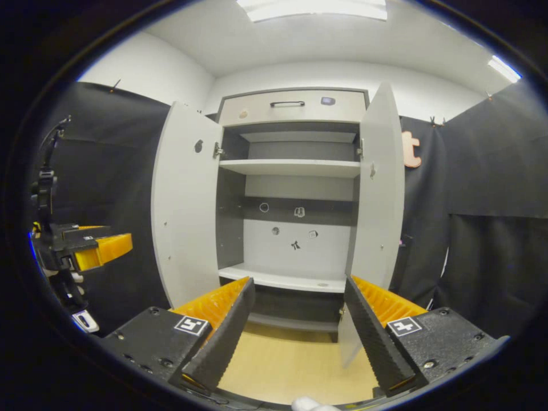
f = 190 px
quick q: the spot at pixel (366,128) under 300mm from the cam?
No.
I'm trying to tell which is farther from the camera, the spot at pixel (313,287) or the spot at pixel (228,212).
spot at pixel (228,212)
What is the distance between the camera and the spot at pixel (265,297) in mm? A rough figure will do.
694
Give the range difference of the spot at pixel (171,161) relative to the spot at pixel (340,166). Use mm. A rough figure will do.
-115
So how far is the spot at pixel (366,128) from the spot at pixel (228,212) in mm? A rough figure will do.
629
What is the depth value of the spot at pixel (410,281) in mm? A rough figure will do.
871
